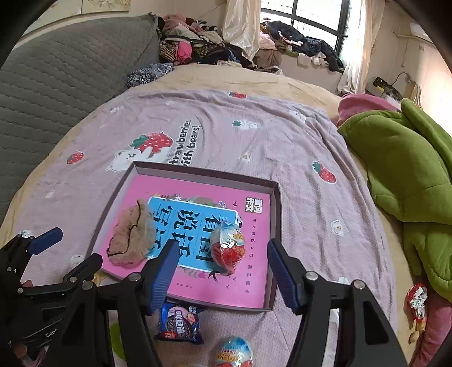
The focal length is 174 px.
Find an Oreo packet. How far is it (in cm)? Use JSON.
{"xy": [181, 325], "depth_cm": 17.7}
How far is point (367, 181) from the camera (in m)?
0.391
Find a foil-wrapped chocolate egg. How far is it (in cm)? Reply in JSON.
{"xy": [229, 246], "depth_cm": 21.9}
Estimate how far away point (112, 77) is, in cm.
67.0
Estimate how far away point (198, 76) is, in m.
0.858
